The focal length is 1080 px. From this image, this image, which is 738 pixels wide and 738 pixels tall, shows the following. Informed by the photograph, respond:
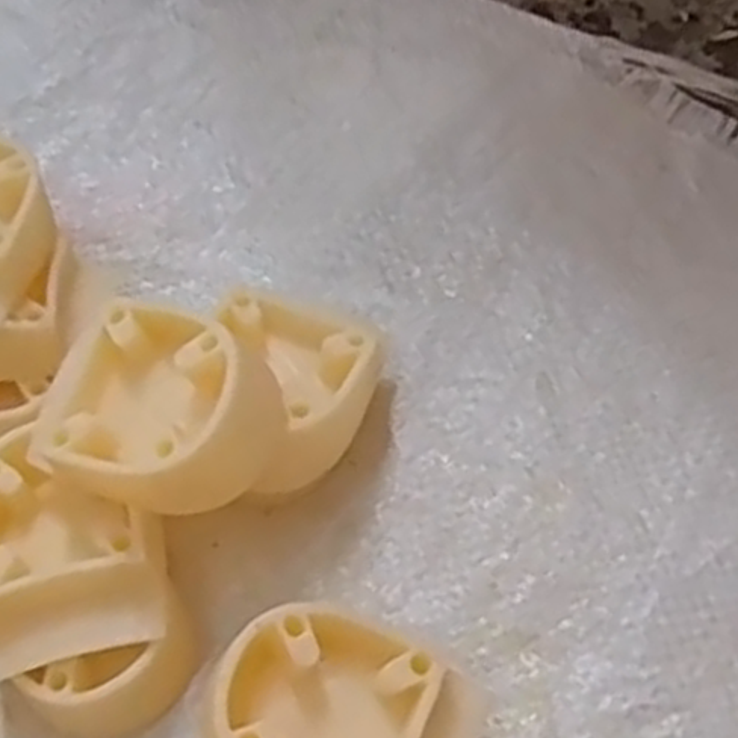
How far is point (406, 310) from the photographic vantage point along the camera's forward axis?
0.338 meters

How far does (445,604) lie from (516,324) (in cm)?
9.2

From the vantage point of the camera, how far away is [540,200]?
359 millimetres

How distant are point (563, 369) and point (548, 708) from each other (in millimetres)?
100

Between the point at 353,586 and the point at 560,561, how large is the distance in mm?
56

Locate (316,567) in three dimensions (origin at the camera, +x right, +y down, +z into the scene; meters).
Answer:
(-0.014, 0.055, 0.298)

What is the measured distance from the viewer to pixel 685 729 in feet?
0.893

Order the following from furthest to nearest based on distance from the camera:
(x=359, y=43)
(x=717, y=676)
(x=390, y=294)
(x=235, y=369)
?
(x=359, y=43)
(x=390, y=294)
(x=717, y=676)
(x=235, y=369)

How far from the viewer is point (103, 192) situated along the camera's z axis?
1.166 ft

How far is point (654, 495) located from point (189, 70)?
0.682 feet

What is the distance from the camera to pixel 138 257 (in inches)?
13.69

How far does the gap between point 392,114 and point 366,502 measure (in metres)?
0.139

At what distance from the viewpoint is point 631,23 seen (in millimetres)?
404

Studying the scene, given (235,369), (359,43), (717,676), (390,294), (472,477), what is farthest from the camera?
(359,43)

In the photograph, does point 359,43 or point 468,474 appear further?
point 359,43

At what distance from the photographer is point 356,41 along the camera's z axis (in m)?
0.379

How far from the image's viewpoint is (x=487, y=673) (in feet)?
0.924

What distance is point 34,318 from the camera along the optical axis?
0.296 meters

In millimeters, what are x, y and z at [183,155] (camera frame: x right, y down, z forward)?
(-63, -72, 362)

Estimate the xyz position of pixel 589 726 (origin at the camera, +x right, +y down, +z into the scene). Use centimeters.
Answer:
(5.4, 8.8, 27.3)

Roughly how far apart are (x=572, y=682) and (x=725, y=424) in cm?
8.8

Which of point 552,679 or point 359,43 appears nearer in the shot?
point 552,679
